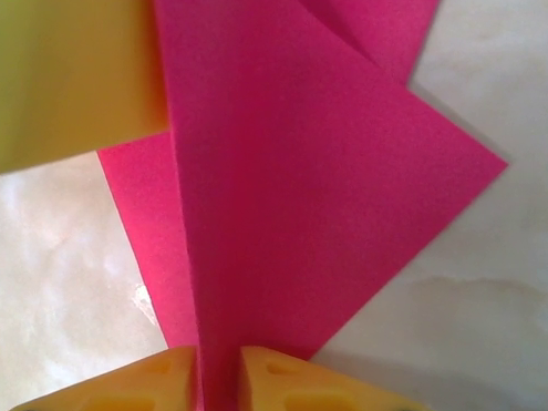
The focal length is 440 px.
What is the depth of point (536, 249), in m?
0.07
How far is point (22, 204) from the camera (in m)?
0.12
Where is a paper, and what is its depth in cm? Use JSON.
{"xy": [318, 174], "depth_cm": 8.2}
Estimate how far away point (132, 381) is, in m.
0.07
